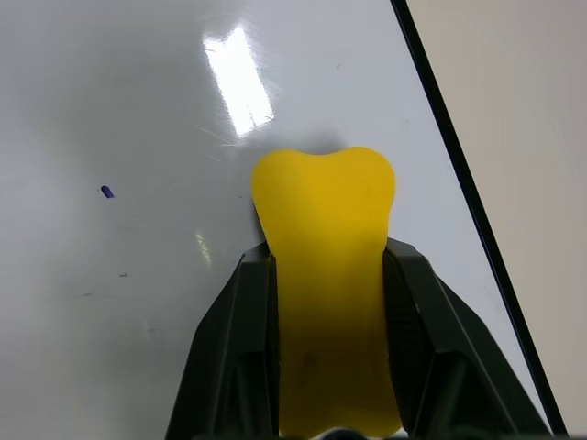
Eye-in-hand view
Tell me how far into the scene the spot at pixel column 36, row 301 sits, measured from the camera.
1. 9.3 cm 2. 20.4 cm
1
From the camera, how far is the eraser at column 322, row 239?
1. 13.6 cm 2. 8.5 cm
2
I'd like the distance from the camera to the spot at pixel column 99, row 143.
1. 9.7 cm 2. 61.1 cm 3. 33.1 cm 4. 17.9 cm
1
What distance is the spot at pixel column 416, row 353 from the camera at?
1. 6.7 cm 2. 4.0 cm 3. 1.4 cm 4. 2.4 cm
1
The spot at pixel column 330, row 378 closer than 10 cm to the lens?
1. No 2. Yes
2
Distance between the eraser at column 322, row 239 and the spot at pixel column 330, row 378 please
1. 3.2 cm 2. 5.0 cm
1
